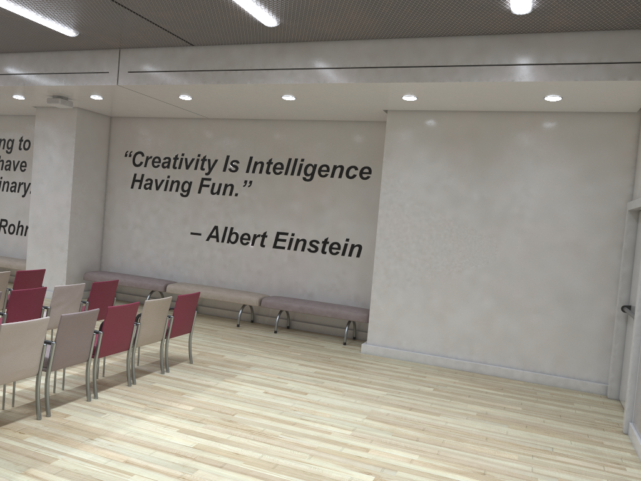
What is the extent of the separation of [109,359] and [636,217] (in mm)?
6522

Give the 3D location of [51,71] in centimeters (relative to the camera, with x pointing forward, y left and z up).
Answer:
(818, 397, 249)

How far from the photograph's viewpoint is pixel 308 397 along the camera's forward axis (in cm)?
586

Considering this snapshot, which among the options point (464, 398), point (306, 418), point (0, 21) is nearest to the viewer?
point (306, 418)

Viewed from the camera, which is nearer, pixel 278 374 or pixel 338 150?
pixel 278 374

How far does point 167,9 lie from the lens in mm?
5994

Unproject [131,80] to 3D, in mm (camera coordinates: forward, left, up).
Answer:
(7655, 2603, 2213)

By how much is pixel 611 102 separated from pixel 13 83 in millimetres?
8320

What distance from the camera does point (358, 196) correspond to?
29.5 feet

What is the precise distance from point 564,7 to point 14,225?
11097mm

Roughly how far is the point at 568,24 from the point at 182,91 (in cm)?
495

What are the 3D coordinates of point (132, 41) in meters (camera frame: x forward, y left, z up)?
(7.32, 2.48, 2.63)

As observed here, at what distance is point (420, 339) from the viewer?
306 inches

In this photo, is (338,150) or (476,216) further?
(338,150)

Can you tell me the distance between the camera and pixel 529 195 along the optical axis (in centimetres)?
725

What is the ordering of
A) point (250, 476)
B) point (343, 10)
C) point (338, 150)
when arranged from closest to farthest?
point (250, 476)
point (343, 10)
point (338, 150)

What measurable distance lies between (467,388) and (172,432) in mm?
3644

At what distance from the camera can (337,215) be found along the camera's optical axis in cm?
912

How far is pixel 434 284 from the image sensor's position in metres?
7.71

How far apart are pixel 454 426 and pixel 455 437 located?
11.0 inches

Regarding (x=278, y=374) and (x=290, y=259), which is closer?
(x=278, y=374)

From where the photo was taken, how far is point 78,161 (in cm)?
1013

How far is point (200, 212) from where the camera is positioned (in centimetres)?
1006
